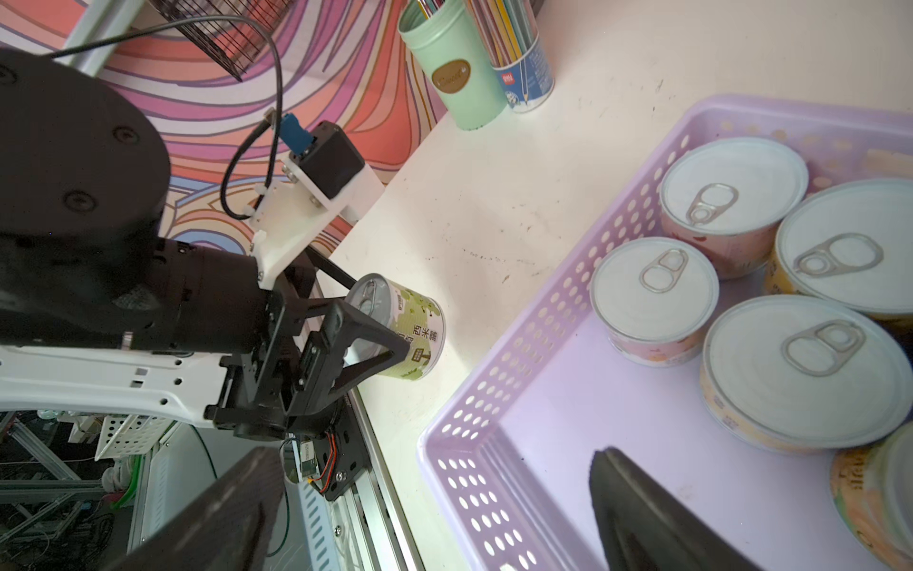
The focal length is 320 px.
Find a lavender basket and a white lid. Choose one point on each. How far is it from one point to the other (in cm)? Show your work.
Lavender basket: at (556, 399), depth: about 28.9 cm
White lid: at (648, 266), depth: about 23.4 cm
Difference across the image: about 11.9 cm
Depth difference = 28.9 - 23.4 = 5.5 cm
Straight-line distance = sqrt(difference across the image^2 + depth difference^2) = sqrt(11.9^2 + 5.5^2) = 13.1 cm
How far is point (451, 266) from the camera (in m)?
0.425
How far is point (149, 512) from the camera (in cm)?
60.9
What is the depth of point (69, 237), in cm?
10.0
